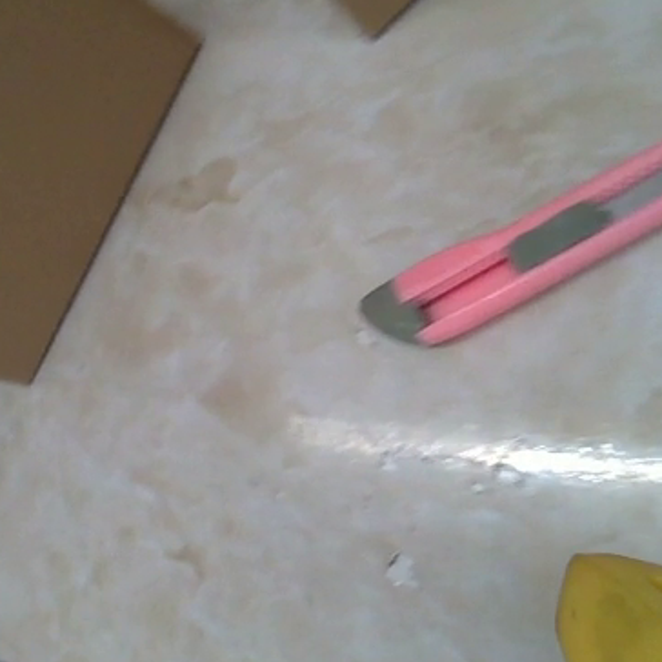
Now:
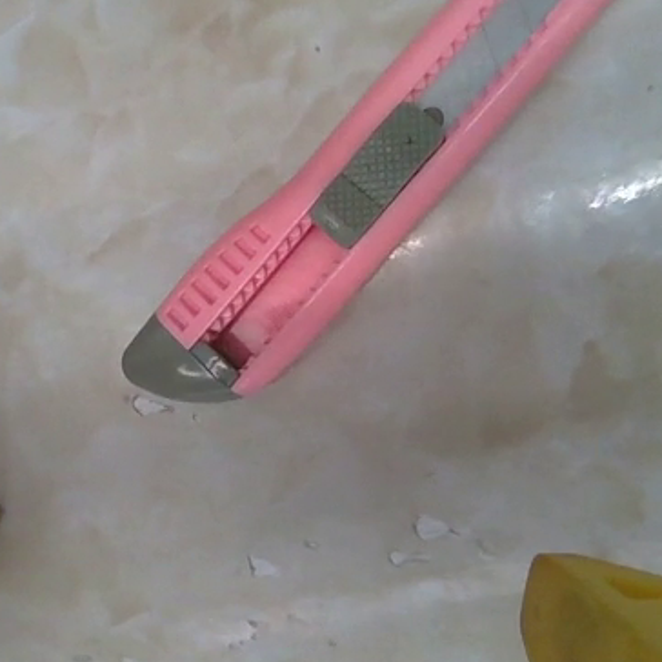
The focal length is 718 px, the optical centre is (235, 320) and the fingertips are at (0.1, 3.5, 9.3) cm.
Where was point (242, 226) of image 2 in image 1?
[463, 244]
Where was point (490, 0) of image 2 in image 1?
out of view
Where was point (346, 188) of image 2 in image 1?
[531, 240]
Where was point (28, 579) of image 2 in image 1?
[243, 420]
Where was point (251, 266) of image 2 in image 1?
[456, 268]
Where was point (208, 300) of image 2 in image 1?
[424, 280]
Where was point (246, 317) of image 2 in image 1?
[443, 300]
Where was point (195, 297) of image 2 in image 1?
[417, 275]
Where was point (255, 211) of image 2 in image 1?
[474, 239]
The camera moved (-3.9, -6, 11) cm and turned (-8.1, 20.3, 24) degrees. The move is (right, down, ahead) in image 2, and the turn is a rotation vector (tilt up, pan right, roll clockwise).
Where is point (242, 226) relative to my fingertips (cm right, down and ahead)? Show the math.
Match in image 1: (463, 244)
Lens distortion: small
Corrected for the turn = (463, 244) rotated by (8.1, -20.3, -24) degrees = (140, 112)
Disparity in y = 112 - 226 = -114 px
Pixels from centre = 112 - 320 = -208 px
Depth = (focal length · move down - pixels from centre · move ahead) / disparity = (718 · (-6) - (-208) · 11) / (-114) = (-4308 - (-2288)) / (-114) = -2020 / (-114) = 17.7 cm
Right of the camera = (x - centre x) · depth / focal length = (242 - 235) · 17.7 / 718 = 0.2 cm
Down from the camera = (y - centre y) · depth / focal length = (226 - 320) · 17.7 / 718 = -2.3 cm
From the fingertips = (right, down, depth) - fingertips = (0.2, -2.3, 17.7) - (0.1, 3.5, 9.3) = (0.1, -5.8, 8.4) cm
Between the fingers? no
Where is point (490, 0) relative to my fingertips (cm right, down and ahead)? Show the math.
Match in image 1: out of view, so can't triangulate
Depth ≈ 15.5 cm
Right of the camera = (x - centre x) · depth / focal length = (490 - 235) · 15.5 / 718 = 5.5 cm
Down from the camera = (y - centre y) · depth / focal length = (0 - 320) · 15.5 / 718 = -6.9 cm
From the fingertips = (right, down, depth) - fingertips = (5.5, -6.9, 15.5) - (0.1, 3.5, 9.3) = (5.4, -10.4, 6.2) cm
Between the fingers? no
